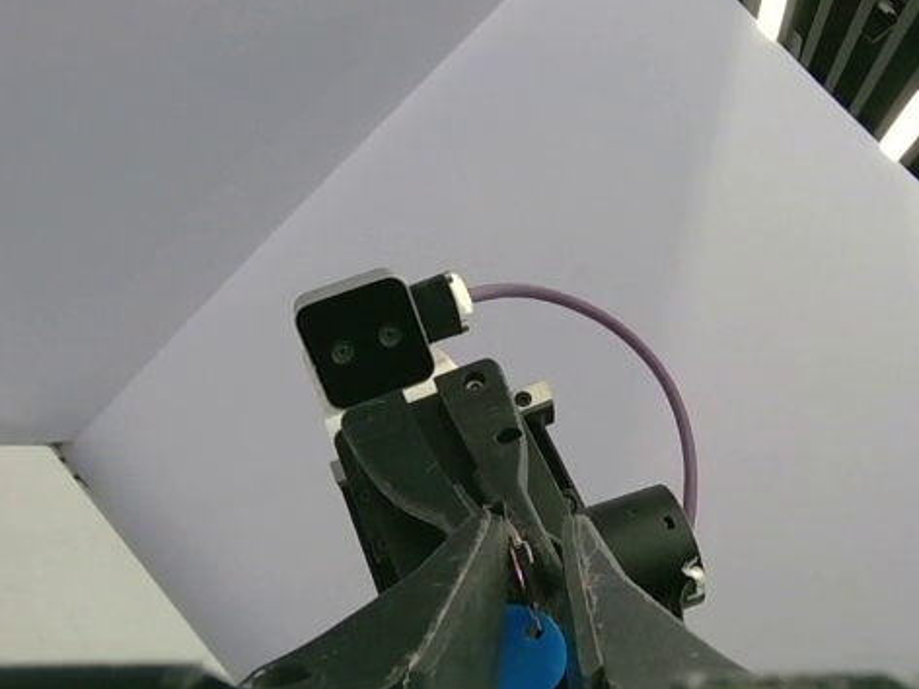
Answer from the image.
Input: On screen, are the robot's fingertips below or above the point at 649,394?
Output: below
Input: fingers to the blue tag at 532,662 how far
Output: about 2.6cm
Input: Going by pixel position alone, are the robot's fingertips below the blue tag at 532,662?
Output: no
